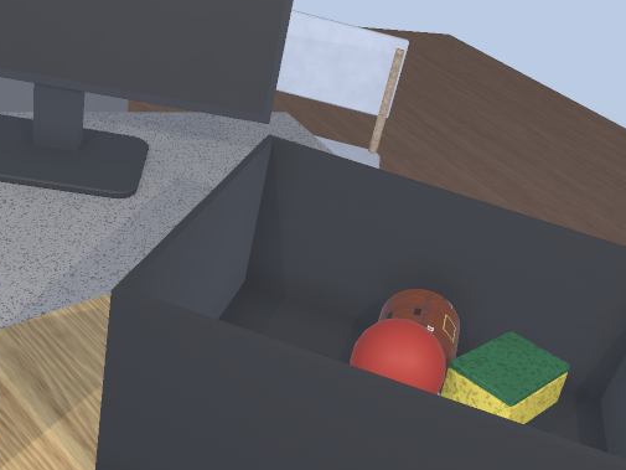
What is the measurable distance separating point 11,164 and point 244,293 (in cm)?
34.2

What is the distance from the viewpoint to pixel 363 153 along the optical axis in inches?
94.49

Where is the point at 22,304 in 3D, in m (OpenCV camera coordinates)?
(-0.266, 0.064, 0.665)

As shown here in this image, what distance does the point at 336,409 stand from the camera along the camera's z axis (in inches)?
16.71

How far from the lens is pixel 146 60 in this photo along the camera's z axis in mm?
860

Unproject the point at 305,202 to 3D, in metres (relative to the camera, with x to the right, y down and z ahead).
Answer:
(-0.007, -0.032, 0.702)

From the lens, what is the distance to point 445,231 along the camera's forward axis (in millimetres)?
676

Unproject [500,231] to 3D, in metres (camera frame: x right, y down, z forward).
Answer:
(0.175, -0.003, 0.662)

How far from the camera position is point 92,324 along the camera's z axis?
2.159 feet

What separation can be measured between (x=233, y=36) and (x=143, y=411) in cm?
52.2

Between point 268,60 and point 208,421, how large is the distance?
1.742ft

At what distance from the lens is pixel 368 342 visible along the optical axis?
513 millimetres

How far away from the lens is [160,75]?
0.870 metres

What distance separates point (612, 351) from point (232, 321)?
37.3cm

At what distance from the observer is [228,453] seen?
0.464 meters

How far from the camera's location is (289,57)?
2.306m

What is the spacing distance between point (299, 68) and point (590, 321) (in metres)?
1.783
